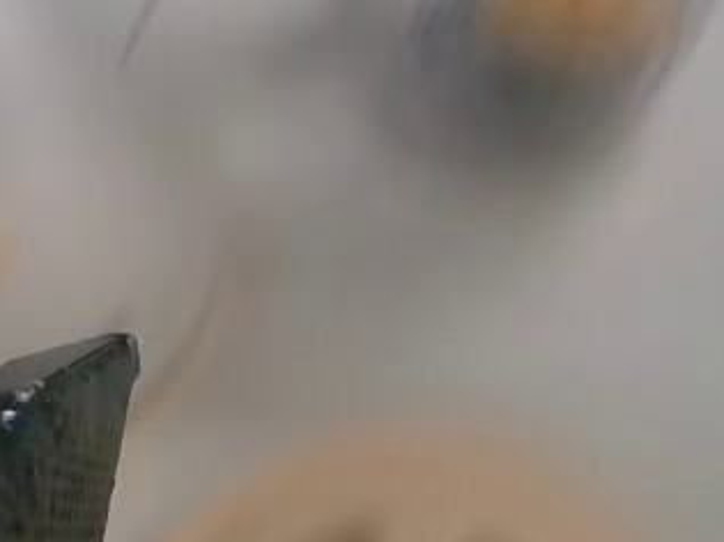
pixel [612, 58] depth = 11.2 in
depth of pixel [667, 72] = 11.1 in
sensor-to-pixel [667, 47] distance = 11.2 in
